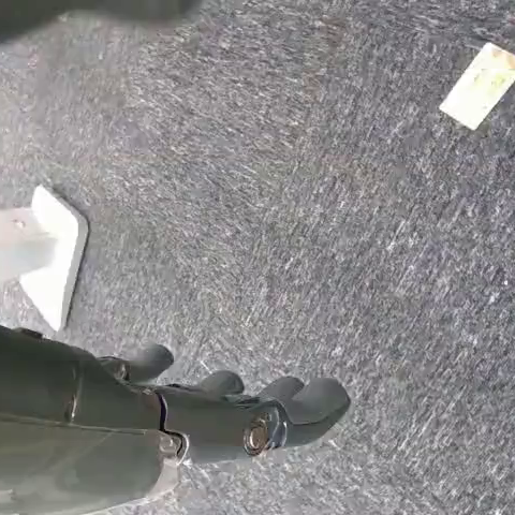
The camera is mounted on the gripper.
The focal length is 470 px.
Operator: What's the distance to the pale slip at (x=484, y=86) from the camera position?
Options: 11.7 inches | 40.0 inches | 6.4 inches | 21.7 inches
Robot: 21.7 inches
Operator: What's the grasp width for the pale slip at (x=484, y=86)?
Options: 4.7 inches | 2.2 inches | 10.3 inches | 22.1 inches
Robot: 2.2 inches
